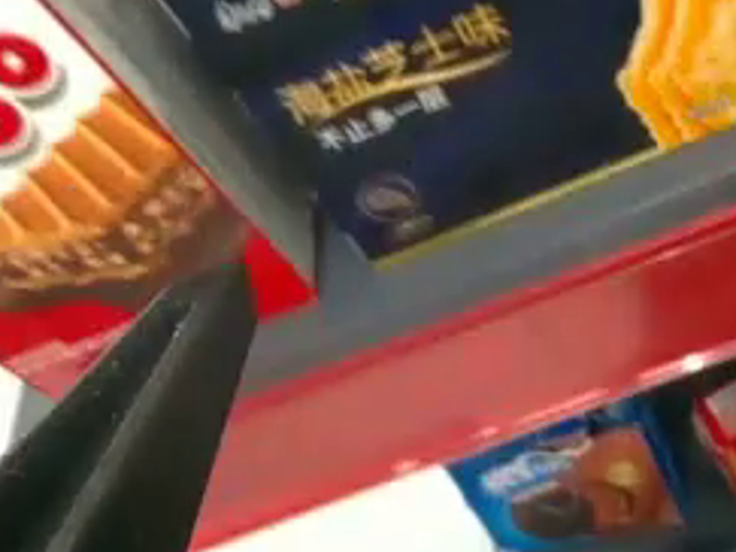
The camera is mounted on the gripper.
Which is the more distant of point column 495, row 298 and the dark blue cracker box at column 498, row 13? point column 495, row 298
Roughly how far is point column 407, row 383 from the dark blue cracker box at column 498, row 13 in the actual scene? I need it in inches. 4.2 in
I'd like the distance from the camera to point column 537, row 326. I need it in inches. 10.7 in
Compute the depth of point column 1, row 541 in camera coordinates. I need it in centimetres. 9.2 cm
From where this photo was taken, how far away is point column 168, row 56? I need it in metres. 0.273 m
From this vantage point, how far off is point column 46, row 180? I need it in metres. 0.270 m
